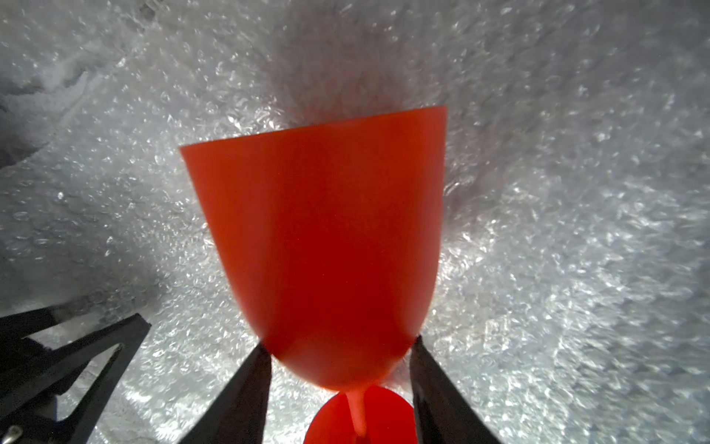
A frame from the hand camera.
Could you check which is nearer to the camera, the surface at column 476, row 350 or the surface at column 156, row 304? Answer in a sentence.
The surface at column 476, row 350 is nearer the lens.
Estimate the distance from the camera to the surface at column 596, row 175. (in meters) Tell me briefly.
Looks like 0.112 metres.
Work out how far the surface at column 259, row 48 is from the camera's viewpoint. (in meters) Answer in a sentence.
I'd estimate 0.121 metres.
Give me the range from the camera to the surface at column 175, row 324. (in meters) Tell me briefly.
Around 0.191 metres.
